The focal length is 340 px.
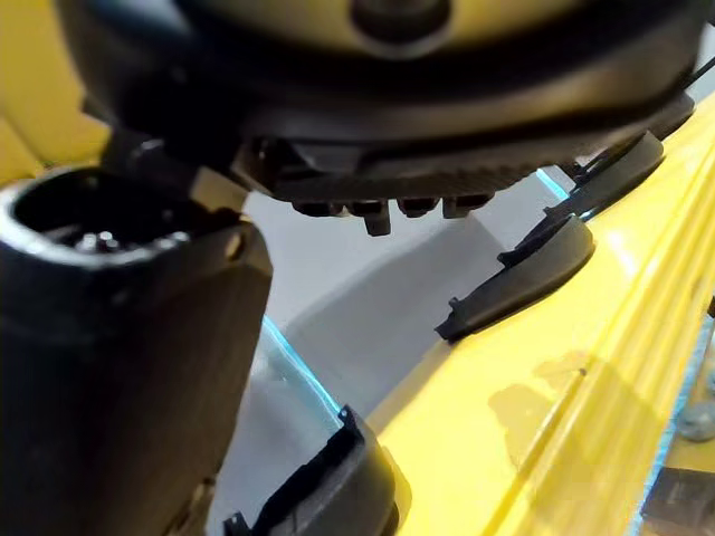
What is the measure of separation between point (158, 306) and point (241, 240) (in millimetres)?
18

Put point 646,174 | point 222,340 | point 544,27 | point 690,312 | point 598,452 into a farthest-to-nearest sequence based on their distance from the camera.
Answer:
point 646,174, point 690,312, point 598,452, point 222,340, point 544,27

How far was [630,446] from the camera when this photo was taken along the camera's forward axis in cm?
17.2

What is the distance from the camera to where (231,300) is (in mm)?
61

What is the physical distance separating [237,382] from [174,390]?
1.7 centimetres

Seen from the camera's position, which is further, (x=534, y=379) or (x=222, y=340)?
(x=534, y=379)

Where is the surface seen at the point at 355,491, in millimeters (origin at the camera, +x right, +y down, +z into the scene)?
(-5, 121, 187)

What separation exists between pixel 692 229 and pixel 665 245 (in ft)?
0.140

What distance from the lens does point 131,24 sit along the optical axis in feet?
0.142

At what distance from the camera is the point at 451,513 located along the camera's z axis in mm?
162

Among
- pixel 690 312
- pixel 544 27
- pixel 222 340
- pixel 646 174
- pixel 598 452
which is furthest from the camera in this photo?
pixel 646 174

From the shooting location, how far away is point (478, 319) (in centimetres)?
43.8

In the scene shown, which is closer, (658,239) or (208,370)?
(208,370)

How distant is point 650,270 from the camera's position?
0.233 m

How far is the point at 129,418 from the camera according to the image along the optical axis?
0.164ft

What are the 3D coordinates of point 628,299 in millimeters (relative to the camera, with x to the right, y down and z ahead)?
(170, 17, 217)

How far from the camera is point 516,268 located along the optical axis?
36.0 centimetres

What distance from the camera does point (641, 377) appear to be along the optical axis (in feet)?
0.623

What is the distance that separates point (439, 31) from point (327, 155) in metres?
0.024

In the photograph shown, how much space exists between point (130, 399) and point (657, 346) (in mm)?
263

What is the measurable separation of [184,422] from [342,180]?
54 mm

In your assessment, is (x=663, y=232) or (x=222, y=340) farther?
(x=663, y=232)

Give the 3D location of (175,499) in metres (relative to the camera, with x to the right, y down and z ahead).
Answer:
(-0.036, 0.043, 0.064)
